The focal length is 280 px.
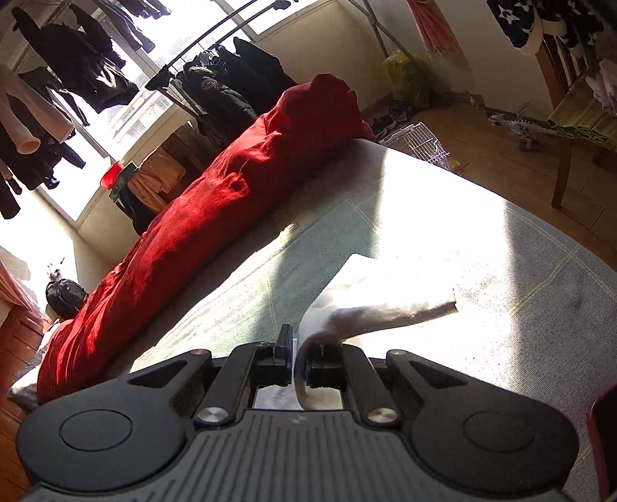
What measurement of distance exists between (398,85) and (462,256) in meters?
1.934

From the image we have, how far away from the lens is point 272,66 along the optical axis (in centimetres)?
149.2

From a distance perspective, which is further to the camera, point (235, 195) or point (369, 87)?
point (369, 87)

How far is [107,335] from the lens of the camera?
27.86 inches

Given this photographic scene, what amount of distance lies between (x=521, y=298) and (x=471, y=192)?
0.177 meters

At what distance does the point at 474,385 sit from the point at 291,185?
0.601 metres

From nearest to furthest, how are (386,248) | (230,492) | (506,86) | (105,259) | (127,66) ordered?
(230,492) → (386,248) → (506,86) → (127,66) → (105,259)

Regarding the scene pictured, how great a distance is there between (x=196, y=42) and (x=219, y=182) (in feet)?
4.002

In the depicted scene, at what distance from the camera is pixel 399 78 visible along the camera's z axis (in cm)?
157.2

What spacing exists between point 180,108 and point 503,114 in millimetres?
2200

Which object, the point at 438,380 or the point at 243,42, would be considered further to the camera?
the point at 243,42

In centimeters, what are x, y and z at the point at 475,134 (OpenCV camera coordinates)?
(91.6, -67.5, 117.1)

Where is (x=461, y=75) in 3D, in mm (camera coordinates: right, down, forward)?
(936, -1088, 1187)

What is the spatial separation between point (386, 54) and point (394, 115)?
54.4 cm

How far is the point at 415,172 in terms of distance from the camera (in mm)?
424

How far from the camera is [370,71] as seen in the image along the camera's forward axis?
1943mm

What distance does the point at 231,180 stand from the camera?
64.3 centimetres

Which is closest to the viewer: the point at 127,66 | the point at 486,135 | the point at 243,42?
the point at 486,135

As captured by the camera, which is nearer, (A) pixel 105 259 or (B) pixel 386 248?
(B) pixel 386 248

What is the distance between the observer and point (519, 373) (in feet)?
0.530

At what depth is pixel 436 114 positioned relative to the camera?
1.519 m

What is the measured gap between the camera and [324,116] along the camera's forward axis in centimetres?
58.3

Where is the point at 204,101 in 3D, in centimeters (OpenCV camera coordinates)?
(-45.5, -80.1, 119.5)
